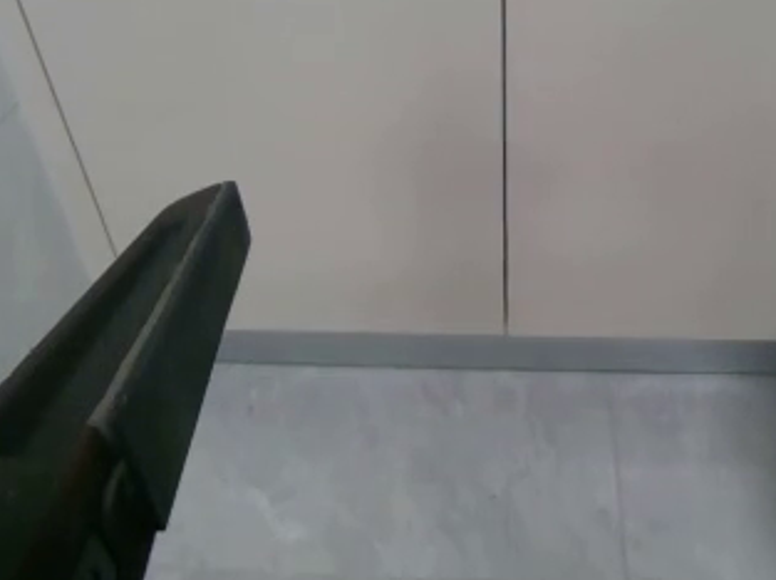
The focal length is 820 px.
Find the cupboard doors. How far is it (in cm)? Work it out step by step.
Position in the image: (494, 33)
Edge pixels: (43, 59), (502, 59)
Size in the image = 502 − 43 = 459 px
True size ≈ 36.2 cm
Distance from the camera = focal length × true size ÷ size in the image = 820 × 36.2 ÷ 459 = 64.7 cm
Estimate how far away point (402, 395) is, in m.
0.92
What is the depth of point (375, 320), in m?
0.82
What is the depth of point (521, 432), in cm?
87.9
